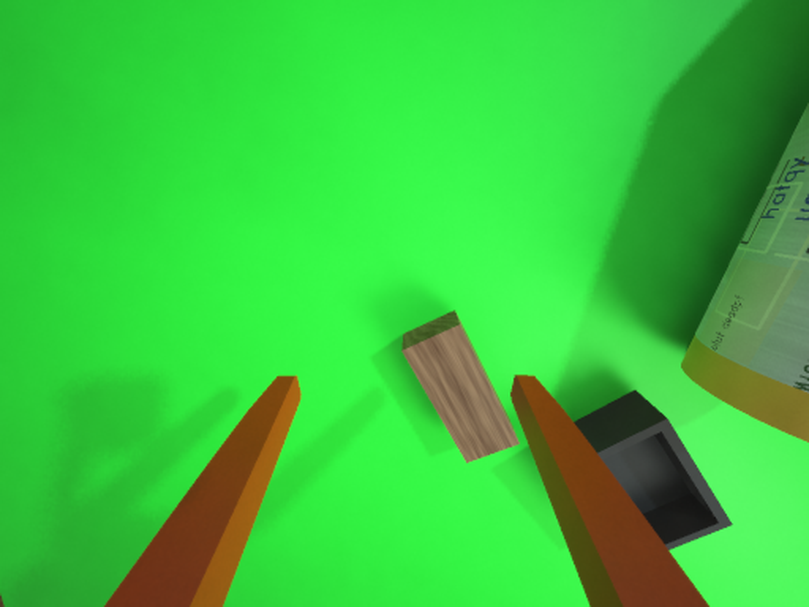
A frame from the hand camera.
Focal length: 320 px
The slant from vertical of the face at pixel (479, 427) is 90 deg.
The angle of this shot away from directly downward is 19 deg.
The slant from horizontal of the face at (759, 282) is 87 deg.
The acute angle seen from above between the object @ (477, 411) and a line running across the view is 62 deg.
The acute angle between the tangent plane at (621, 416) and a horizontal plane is 90 deg.
